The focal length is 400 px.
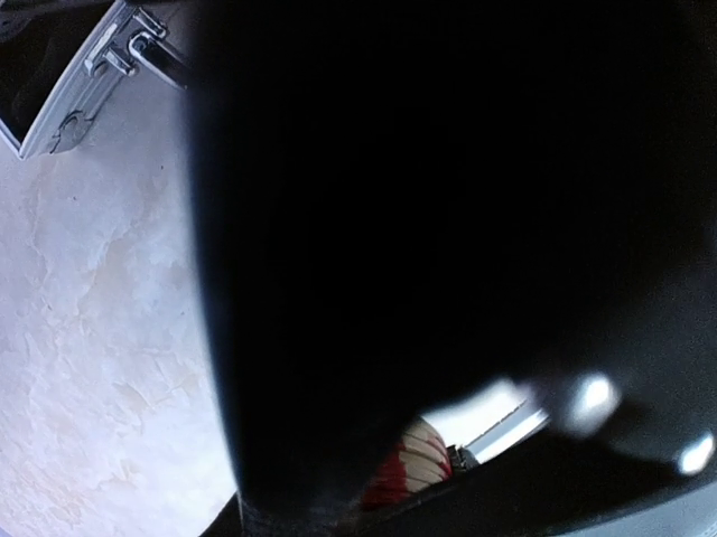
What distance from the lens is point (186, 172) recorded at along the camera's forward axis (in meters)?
0.132

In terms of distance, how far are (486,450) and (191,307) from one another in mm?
162

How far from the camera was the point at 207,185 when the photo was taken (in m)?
0.134

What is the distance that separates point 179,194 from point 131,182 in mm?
21

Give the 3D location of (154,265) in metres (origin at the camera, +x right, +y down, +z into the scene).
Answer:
(-0.082, -0.001, 0.144)

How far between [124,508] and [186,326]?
177mm

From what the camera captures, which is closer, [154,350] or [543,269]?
[543,269]

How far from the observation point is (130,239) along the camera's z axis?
14.0 centimetres

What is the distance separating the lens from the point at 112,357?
0.160 m

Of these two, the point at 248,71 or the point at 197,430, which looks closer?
the point at 248,71

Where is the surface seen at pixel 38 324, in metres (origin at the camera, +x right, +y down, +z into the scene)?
(-0.162, 0.028, 0.153)

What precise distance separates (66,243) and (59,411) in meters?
0.110

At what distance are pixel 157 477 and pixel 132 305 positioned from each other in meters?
0.118

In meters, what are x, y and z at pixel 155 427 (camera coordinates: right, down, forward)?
(-0.106, 0.083, 0.176)

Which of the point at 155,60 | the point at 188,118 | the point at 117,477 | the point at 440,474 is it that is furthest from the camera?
the point at 117,477

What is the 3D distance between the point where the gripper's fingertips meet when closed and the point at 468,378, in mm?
85

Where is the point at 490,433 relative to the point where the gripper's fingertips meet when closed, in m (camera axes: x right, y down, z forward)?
(0.065, 0.033, 0.088)

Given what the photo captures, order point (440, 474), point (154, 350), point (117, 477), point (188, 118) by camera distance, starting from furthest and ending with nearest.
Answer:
point (117, 477) > point (154, 350) > point (188, 118) > point (440, 474)

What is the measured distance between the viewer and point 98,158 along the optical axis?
0.127 metres

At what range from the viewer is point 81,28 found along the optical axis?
0.082 meters

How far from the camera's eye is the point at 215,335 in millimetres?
157

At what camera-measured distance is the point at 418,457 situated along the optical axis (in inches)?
3.00

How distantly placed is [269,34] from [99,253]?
11.0 cm

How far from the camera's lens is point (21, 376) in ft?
0.541

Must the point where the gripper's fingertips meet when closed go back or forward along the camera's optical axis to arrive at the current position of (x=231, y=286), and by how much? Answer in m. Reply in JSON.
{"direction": "forward", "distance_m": 0.054}

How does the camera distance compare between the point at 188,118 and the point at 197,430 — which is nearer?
the point at 188,118

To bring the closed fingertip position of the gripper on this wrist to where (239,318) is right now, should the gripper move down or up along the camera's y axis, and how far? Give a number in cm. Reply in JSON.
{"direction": "up", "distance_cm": 3.1}
